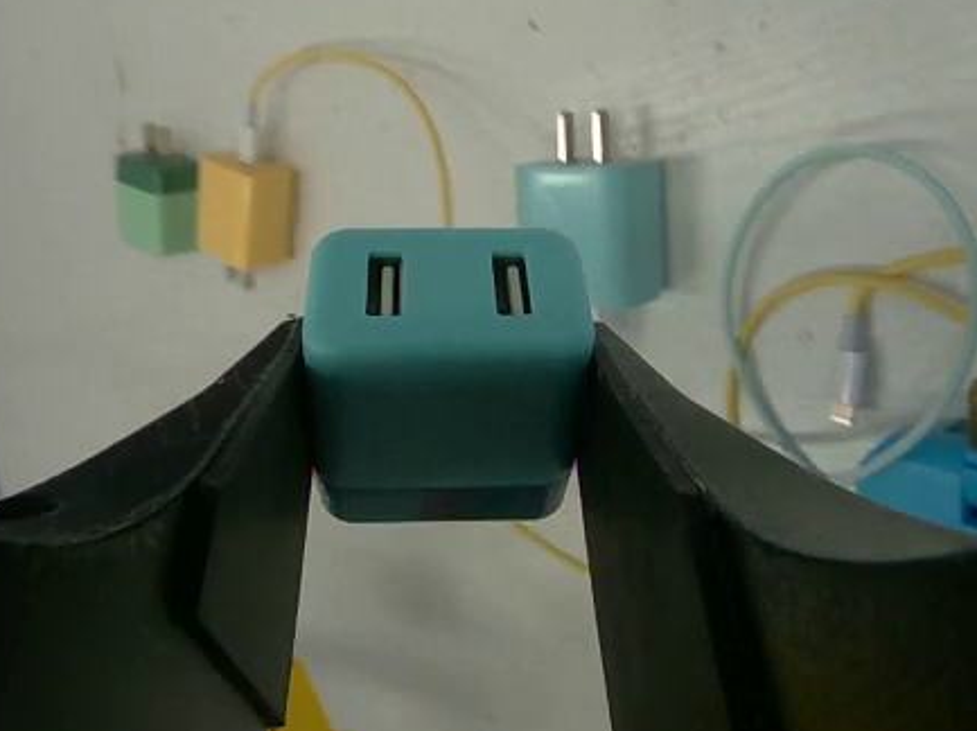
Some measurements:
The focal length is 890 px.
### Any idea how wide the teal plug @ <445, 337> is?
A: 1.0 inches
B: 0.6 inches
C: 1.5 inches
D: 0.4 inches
C: 1.5 inches

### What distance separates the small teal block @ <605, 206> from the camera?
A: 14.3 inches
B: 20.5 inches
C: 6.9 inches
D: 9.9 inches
D: 9.9 inches

